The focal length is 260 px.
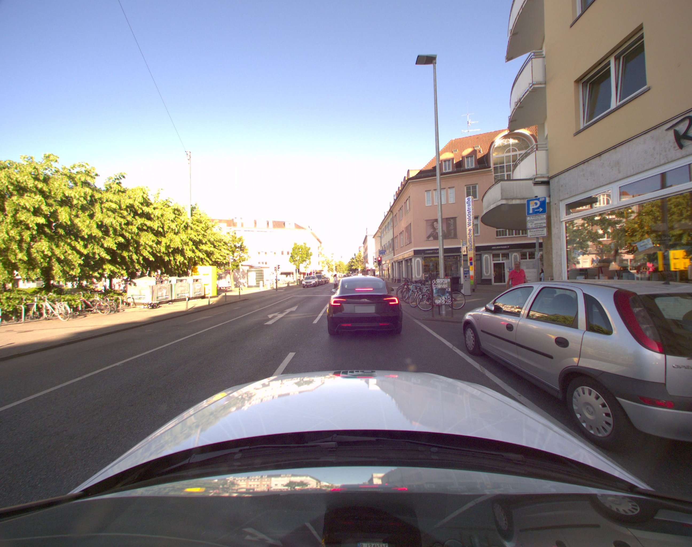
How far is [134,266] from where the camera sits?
14.6 m

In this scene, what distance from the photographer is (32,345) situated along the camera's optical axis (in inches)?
262

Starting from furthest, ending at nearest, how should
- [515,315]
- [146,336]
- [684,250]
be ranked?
1. [146,336]
2. [684,250]
3. [515,315]

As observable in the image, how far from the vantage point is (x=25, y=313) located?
10.2m

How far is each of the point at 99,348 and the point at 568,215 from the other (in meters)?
13.3

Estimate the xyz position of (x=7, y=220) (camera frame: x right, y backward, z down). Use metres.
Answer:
(-12.75, -9.61, -1.88)

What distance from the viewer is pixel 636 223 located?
10836mm

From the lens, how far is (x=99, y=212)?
12248 mm

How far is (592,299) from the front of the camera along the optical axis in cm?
247

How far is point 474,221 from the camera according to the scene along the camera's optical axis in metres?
17.0

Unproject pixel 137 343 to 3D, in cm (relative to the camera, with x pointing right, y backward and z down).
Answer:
(-540, -657, 179)

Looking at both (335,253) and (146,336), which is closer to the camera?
(146,336)

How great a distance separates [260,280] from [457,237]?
2690cm

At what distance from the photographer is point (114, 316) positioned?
36.6ft

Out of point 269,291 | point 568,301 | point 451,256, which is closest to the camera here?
point 568,301

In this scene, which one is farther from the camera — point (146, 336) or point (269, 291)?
point (269, 291)

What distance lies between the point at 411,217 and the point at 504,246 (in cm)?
943

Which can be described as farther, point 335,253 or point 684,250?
point 335,253

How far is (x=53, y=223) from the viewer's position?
36.0ft

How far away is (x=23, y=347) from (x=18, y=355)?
67 cm

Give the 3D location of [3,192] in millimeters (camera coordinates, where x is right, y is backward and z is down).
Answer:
(-12959, -9657, -2936)

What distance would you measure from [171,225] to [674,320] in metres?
19.9

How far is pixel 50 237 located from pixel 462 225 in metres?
28.0
